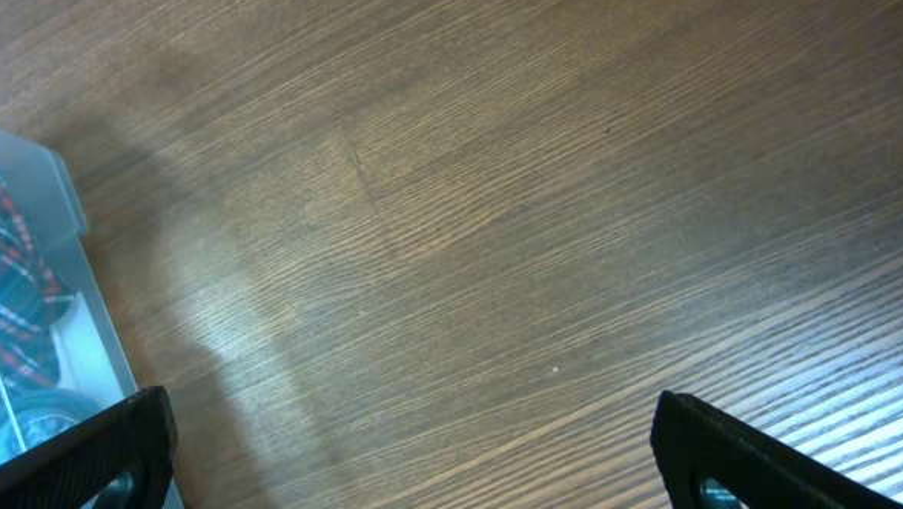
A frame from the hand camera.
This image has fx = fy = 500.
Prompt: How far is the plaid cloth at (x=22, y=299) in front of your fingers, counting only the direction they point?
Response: 164 millimeters

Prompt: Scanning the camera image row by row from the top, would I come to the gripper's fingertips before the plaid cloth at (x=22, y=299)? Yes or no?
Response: no

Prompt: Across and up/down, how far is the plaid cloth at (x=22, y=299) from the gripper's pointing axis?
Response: left by 229 millimeters / down by 80 millimeters

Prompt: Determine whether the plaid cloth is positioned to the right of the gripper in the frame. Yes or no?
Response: no

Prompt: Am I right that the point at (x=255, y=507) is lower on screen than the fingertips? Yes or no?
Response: yes

